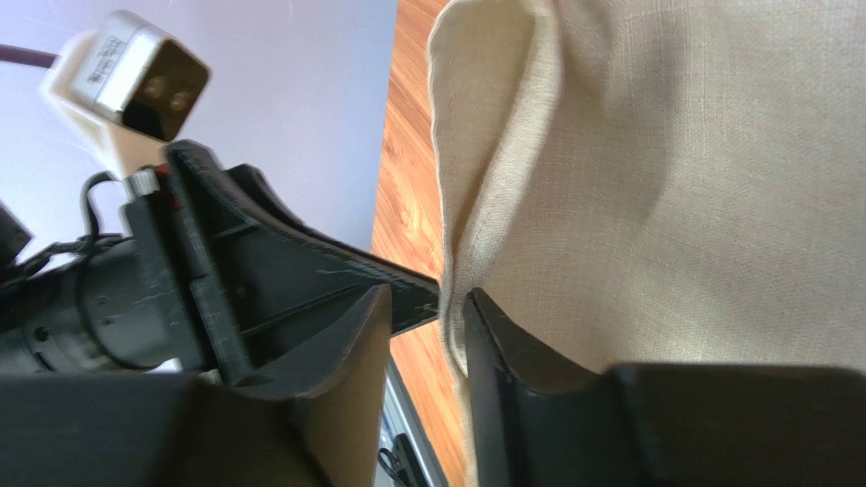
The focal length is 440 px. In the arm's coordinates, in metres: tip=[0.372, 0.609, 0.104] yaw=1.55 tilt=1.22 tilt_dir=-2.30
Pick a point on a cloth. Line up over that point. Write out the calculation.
Cloth: at (651, 120)
Where the gripper would land: (491, 281)
Gap right in the image ≈ 0.027 m
Gap up in the image ≈ 0.057 m
Image right, in the arm's axes = (cos(yaw), sin(yaw)) = (cos(1.55), sin(1.55)) = (0.021, 1.000)
Image up, in the arm's axes = (-sin(yaw), cos(yaw)) = (-1.000, 0.021)
Move = gap right × image right + gap up × image up = 0.027 × (0.021, 1.000) + 0.057 × (-1.000, 0.021) = (-0.056, 0.028) m
Goal = tip + move = (0.372, 0.609) + (-0.056, 0.028) = (0.316, 0.637) m
Length of the move = √((-0.056)² + 0.028²) = 0.063 m
Already lined up (within 0.02 m)? 0.063 ≥ 0.02, so no
